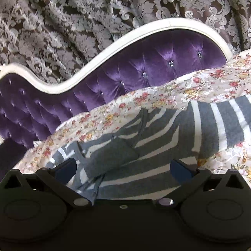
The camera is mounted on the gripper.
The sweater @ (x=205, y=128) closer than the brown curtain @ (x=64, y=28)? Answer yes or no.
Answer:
Yes.
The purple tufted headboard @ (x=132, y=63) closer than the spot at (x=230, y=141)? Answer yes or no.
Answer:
No.
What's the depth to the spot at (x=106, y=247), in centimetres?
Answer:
3.3 centimetres.
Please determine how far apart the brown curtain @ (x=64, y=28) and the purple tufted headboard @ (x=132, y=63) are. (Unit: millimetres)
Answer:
300 millimetres.
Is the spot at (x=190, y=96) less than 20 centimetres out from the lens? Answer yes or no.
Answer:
No.
